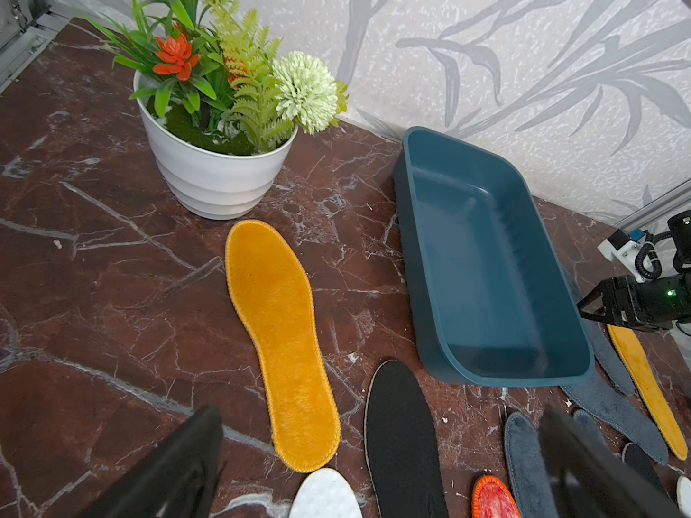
Question: how should u move the fingers to reach the mottled red-orange insole at 494,511 (side, height, depth)
(Unit: inches)
Answer: The move is 4.4 inches to the right, 11.3 inches down and 4.3 inches forward.

Question: how far to strafe and how far to raise or lower to aim at the flower pot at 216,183
(Unit: inches)
Answer: Just 5.7 inches to the left and 0.2 inches up.

Question: Move the jaws to point at the black insole at 400,432: how far each way in inches?
Answer: Approximately 0.6 inches to the right and 8.5 inches down.

Question: How far is the black insole at 400,432 beyond where the jaws currently end, along the gripper axis in inches?
Answer: Roughly 5.6 inches ahead of the tips.

Question: What is the forward (approach-axis) distance from the jaw tips to the flower pot in inches?
Answer: Still 8.2 inches.

